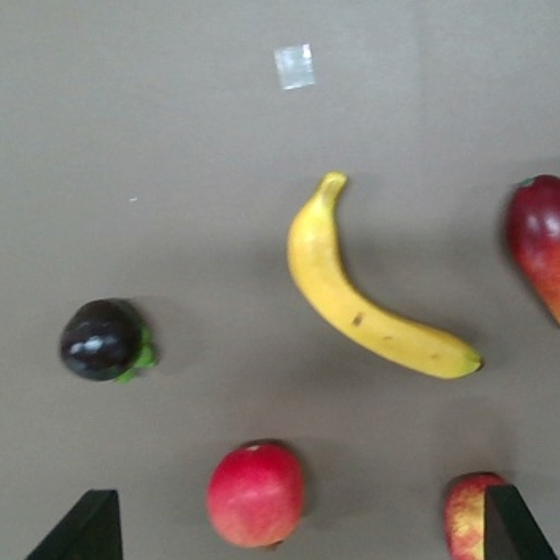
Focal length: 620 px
How far off is the apple at (x=256, y=484) from whoever took this picture? (in meters) Answer: The apple at (x=256, y=484) has a depth from the camera of 0.468 m.
How far off is the banana at (x=406, y=341) from whoever took this picture? (in meters) Answer: The banana at (x=406, y=341) has a depth from the camera of 0.460 m.
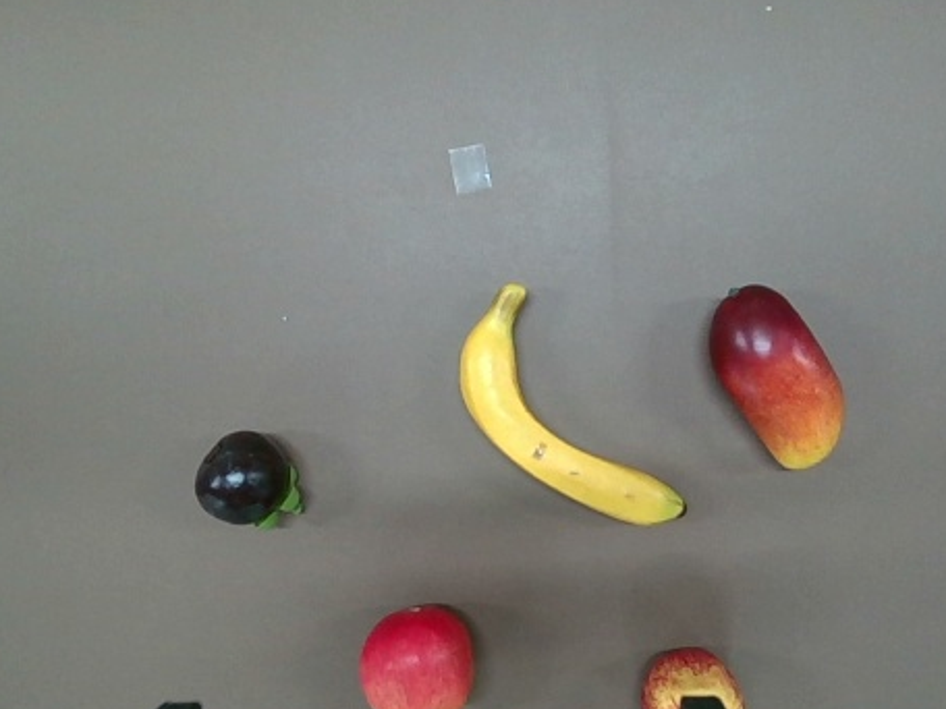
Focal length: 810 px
How far off is the dark fruit at (x=245, y=475) from whoever took this picture? (in meters) Answer: The dark fruit at (x=245, y=475) has a depth from the camera of 0.520 m.
How far off is the pomegranate at (x=415, y=664) from whoever took this picture? (in meters) Answer: The pomegranate at (x=415, y=664) has a depth from the camera of 0.514 m.
